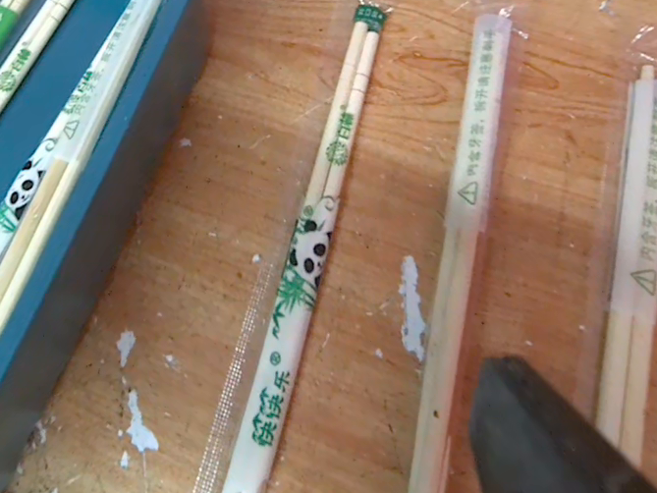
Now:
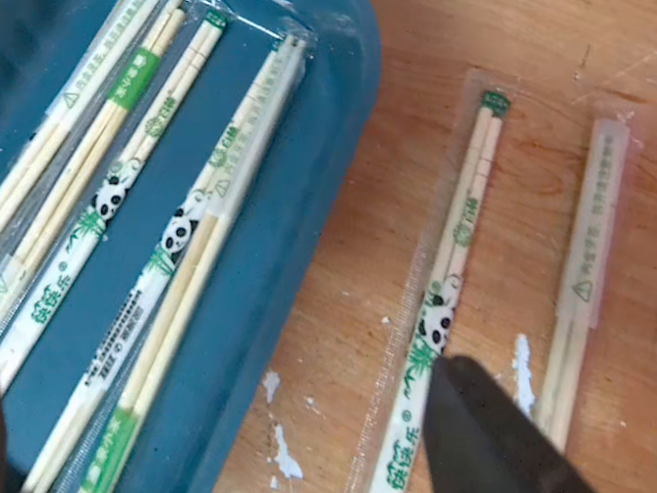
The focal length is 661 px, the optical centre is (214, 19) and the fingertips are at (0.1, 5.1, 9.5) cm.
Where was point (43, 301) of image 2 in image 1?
out of view
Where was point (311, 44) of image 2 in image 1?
out of view
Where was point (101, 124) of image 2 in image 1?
out of view
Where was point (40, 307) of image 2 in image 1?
out of view
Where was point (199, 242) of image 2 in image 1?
[45, 192]
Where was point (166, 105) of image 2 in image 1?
[21, 58]
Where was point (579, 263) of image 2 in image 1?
[464, 166]
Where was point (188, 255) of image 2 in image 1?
[32, 208]
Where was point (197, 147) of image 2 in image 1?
[53, 97]
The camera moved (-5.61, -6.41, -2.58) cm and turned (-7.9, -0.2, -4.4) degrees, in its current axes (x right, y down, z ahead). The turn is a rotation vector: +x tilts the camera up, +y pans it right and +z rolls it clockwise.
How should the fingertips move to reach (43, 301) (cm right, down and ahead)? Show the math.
Same point in image 1: out of view, so can't triangulate
Depth by eye ≈ 26.8 cm
Right of the camera ≈ -6.9 cm
Down from the camera ≈ 10.6 cm
From the fingertips = (right, down, depth) - fingertips = (-6.9, 10.6, 26.8) - (0.1, 5.1, 9.5) = (-7.0, 5.5, 17.3) cm
Between the fingers? no
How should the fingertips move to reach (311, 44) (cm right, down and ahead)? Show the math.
Same point in image 1: out of view, so can't triangulate
Depth by eye ≈ 29.2 cm
Right of the camera = (x - centre x) · depth / focal length = (311 - 214) · 29.2 / 661 = 4.3 cm
Down from the camera = (y - centre y) · depth / focal length = (44 - 19) · 29.2 / 661 = 1.1 cm
From the fingertips = (right, down, depth) - fingertips = (4.3, 1.1, 29.2) - (0.1, 5.1, 9.5) = (4.2, -4.0, 19.7) cm
Between the fingers? no
